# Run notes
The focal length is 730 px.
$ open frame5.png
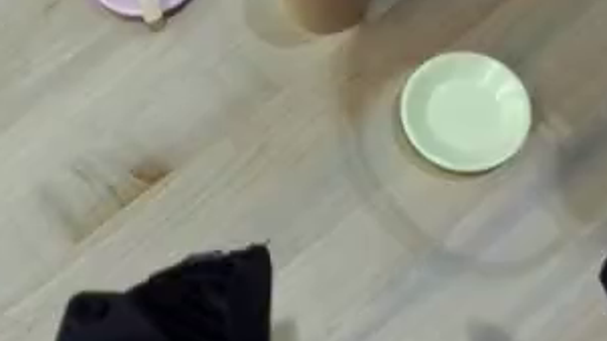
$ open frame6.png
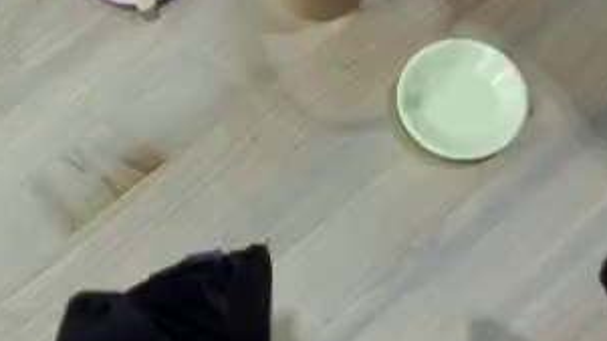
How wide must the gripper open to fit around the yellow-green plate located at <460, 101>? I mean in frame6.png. About 8.2cm.
